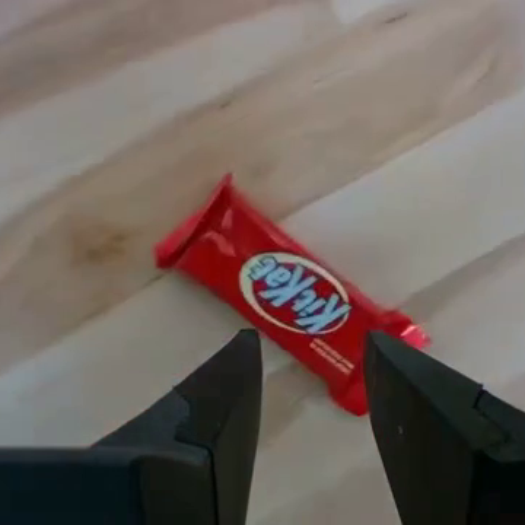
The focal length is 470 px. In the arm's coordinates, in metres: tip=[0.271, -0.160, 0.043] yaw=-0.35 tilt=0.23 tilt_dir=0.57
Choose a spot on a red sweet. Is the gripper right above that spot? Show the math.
Red sweet: pixel (226, 247)
Going straight down, the gripper lands at: (287, 308)
Error right in the picture ~ -0.019 m
Error up in the picture ~ 0.019 m
Picture right, in the arm's axes = (cos(yaw), sin(yaw)) = (cos(-0.35), sin(-0.35)) = (0.939, -0.343)
Picture up, in the arm's axes = (-sin(yaw), cos(yaw)) = (0.343, 0.939)
Move = error right * picture right + error up * picture up = -0.019 * (0.939, -0.343) + 0.019 * (0.343, 0.939) = (-0.011, 0.024) m
New position = tip + move = (0.271, -0.160) + (-0.011, 0.024) = (0.260, -0.136) m
Distance to move = sqrt((-0.011)**2 + 0.024**2) = 0.026 m
Lined up (within 0.02 m)? 0.026 >= 0.02, so no
